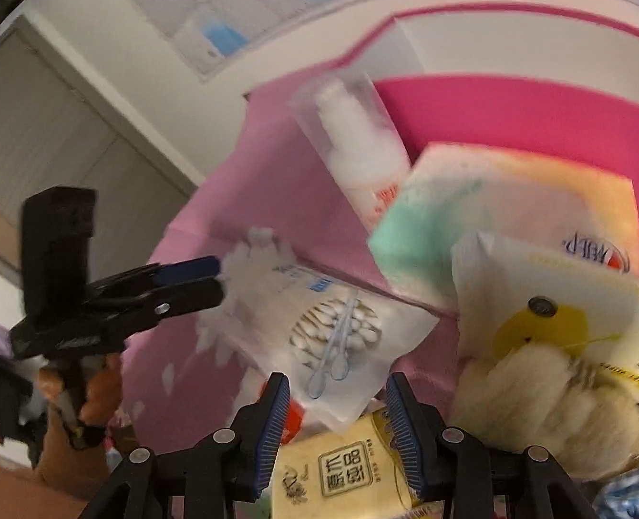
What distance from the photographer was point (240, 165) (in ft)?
1.416

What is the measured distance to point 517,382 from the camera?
64 millimetres

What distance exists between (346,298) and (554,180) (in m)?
0.128

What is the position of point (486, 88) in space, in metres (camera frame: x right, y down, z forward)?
(0.075, -0.085, 0.106)

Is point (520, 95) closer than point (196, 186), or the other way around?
point (520, 95)

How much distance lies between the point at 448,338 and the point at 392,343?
3.3 cm

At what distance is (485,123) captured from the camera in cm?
12.4

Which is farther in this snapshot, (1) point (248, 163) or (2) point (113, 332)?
(1) point (248, 163)

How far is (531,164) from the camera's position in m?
0.112

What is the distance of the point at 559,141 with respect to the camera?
100 millimetres

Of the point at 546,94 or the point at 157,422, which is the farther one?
the point at 157,422

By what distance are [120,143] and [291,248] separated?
1.278 meters

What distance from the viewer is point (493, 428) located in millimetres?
65

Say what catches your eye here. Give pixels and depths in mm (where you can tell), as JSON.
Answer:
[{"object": "pastel sponge block", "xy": [503, 208], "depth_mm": 105}, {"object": "cream fluffy toy", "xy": [542, 398], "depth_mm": 57}, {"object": "yellow card", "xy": [623, 332]}, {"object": "swab pack", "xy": [332, 336], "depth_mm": 151}, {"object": "clear cap", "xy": [360, 146]}]

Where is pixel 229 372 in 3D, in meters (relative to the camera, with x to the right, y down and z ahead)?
(-0.072, 0.086, 0.210)

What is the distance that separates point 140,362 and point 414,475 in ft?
1.144

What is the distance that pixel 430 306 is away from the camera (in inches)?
5.76

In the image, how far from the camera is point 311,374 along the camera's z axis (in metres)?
0.143
